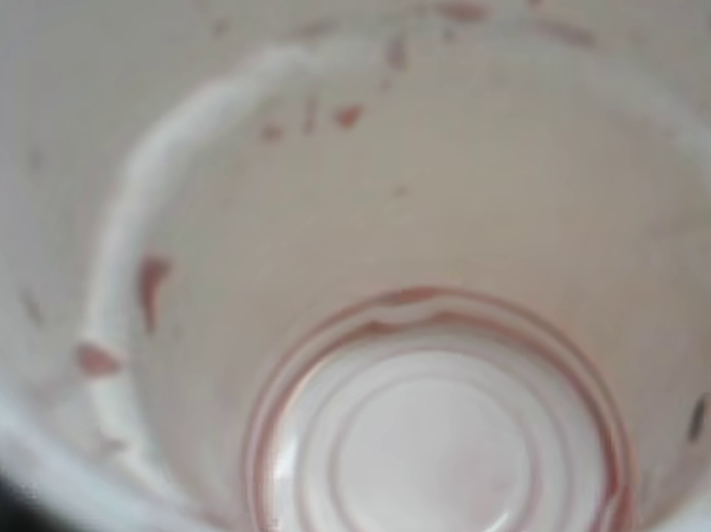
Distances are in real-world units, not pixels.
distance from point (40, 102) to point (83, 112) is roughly 0.5 cm
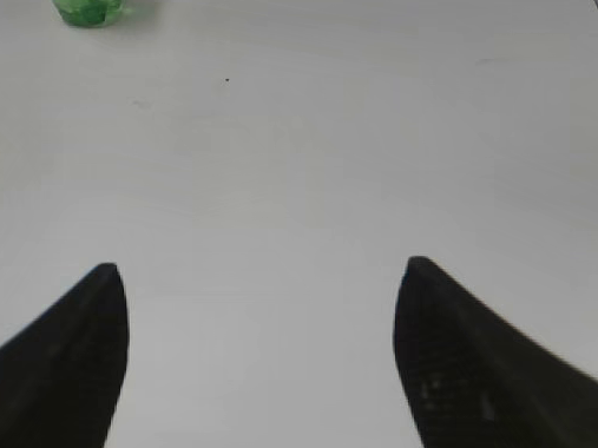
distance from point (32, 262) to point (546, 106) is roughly 39.6 cm
